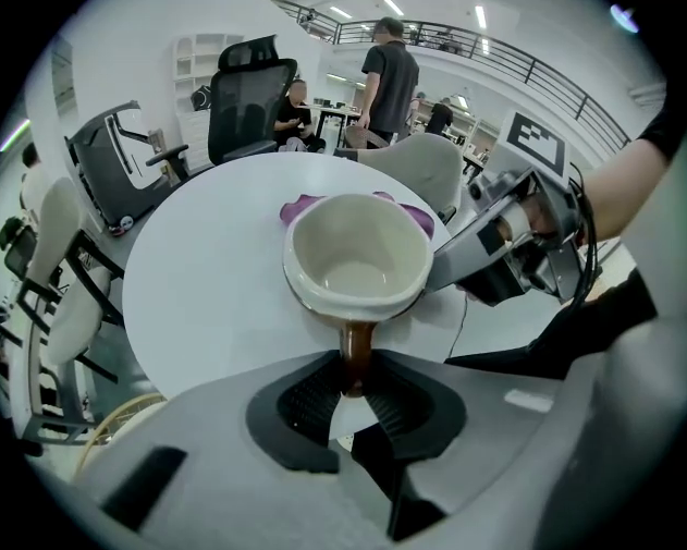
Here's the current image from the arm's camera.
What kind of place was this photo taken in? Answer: An indoor office or lab space
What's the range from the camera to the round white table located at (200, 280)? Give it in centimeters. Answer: 14.2 cm.
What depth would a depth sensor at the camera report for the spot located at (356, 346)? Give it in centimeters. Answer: 9.7 cm.
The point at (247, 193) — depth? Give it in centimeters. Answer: 23.3 cm.
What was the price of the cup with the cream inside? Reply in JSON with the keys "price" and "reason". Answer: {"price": null, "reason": "The photo doesn't show what the cup cost, so I can't tell."}
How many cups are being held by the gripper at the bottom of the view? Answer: The gripper is holding one cup.
